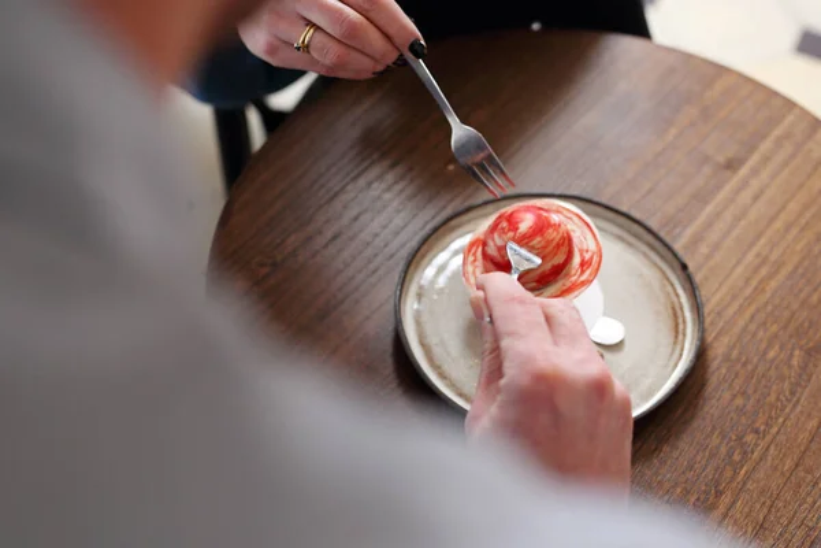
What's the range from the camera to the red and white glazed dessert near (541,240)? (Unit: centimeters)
80.1 centimeters
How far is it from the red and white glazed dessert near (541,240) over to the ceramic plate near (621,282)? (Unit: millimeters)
75 millimeters
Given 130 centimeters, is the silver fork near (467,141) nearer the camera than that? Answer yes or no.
yes
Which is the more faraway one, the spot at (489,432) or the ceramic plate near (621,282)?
the ceramic plate near (621,282)
